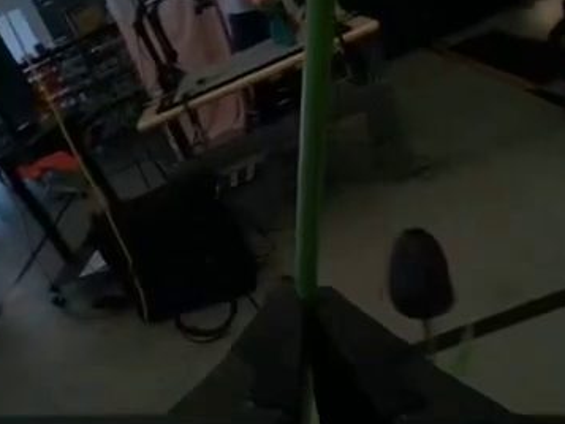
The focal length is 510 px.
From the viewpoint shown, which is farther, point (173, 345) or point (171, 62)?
point (171, 62)

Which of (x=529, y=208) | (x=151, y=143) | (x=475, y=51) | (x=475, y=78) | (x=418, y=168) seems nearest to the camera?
(x=529, y=208)

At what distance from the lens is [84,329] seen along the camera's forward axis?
105.77 inches

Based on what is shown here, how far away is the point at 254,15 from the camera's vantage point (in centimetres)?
297.1

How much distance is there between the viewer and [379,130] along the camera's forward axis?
2993 millimetres

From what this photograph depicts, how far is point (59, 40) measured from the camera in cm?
415.6

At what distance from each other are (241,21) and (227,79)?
60.6cm

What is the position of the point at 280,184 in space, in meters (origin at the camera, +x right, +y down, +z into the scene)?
(-0.016, -0.175, 3.296)

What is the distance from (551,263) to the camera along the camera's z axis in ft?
6.34

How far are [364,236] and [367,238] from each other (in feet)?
0.09

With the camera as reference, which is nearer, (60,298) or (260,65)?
(260,65)

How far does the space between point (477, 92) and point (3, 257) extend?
379.6 centimetres

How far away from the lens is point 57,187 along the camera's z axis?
3.94 meters

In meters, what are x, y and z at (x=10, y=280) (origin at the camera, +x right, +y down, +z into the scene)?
(-1.960, 0.496, 3.572)

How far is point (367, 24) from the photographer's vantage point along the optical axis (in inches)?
97.71

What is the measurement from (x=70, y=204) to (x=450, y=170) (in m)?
2.87

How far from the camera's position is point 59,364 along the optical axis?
8.159ft

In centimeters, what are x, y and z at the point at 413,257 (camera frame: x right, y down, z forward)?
(6.8, 2.4, 26.9)

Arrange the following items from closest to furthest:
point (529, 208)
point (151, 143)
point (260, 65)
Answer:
point (529, 208) < point (260, 65) < point (151, 143)

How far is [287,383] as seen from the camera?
2.56 inches

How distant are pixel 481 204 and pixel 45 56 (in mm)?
3543

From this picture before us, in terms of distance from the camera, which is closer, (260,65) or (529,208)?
(529,208)

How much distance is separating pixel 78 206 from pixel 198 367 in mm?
2373
